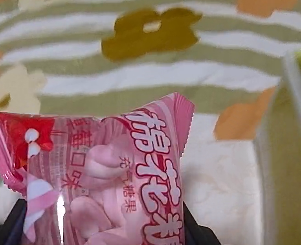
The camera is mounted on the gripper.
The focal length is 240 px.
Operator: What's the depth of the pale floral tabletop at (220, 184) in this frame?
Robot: 23.0 centimeters.
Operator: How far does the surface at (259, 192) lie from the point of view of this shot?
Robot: 22.0 centimeters.
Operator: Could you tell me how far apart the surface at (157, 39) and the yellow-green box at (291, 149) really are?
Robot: 49.6 centimeters.
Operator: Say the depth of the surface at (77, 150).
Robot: 8.7 centimeters.
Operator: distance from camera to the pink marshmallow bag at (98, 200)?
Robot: 8.0 centimeters.
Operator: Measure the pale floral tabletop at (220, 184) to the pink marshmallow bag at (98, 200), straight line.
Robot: 17.8 centimeters.
